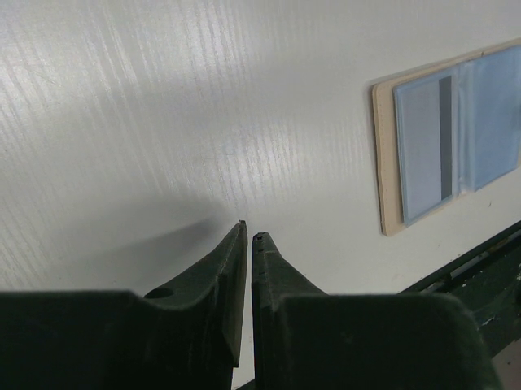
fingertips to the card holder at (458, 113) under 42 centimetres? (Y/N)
Y
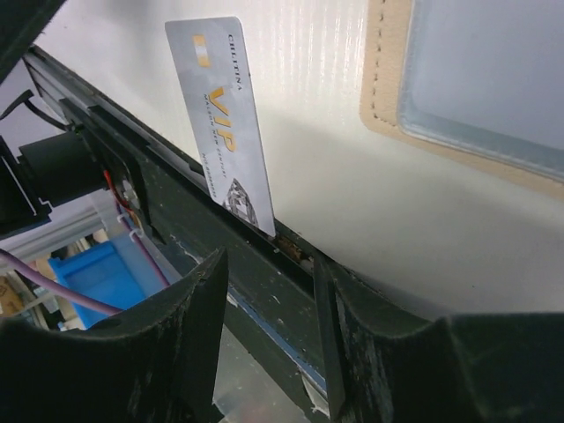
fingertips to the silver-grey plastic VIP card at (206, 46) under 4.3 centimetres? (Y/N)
N
